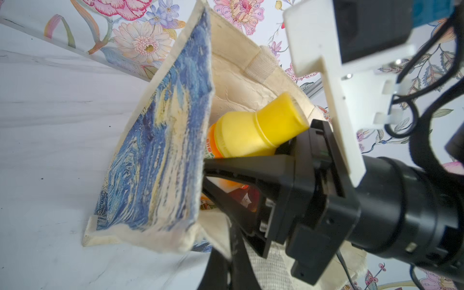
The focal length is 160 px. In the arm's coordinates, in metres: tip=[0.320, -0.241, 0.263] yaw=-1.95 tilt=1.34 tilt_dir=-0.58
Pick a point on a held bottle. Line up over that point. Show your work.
Held bottle: pixel (256, 133)
Where the gripper would land: (114, 283)
Gap right in the picture ≈ -0.006 m, ignoring height (the point only appears right of the landing spot because of the viewpoint)
Gap up in the picture ≈ 0.048 m
Picture right, in the arm's axes = (cos(yaw), sin(yaw)) = (cos(-1.95), sin(-1.95)) = (-0.370, -0.929)
Picture up, in the arm's axes = (-sin(yaw), cos(yaw)) = (0.929, -0.370)
Move = gap right × picture right + gap up × picture up = -0.006 × (-0.370, -0.929) + 0.048 × (0.929, -0.370) = (0.047, -0.012) m
New position = tip + move = (0.320, -0.241) + (0.047, -0.012) = (0.367, -0.253) m
Length of the move = √(0.047² + (-0.012)²) = 0.049 m
Lined up to begin with (within 0.02 m)? 0.049 ≥ 0.02, so no
